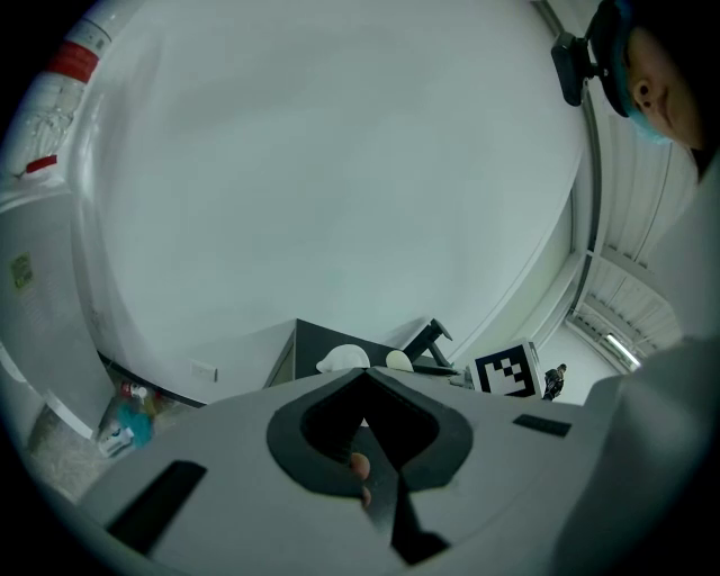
(1) Camera distance of point (429,205) in centimeters? Return JSON.
Solution: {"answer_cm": 36.4}
(2) depth from camera for point (243,383)
In centimeters, please. Return JSON.
Solution: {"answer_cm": 47.9}
(3) In this picture, how far from the camera is the spot at (340,360) in centimeters? Return JSON.
Solution: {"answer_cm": 30.3}
(4) Which of point (272,403) and point (297,331) is at the greater distance from the camera? Return JSON.
Solution: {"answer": "point (297,331)"}
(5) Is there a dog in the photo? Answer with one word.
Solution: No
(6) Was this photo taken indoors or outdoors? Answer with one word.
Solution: Indoors
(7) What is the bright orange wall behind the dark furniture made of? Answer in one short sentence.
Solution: The wall isn't bright orange; it is a plain whitish colour, and its material isn't clear.
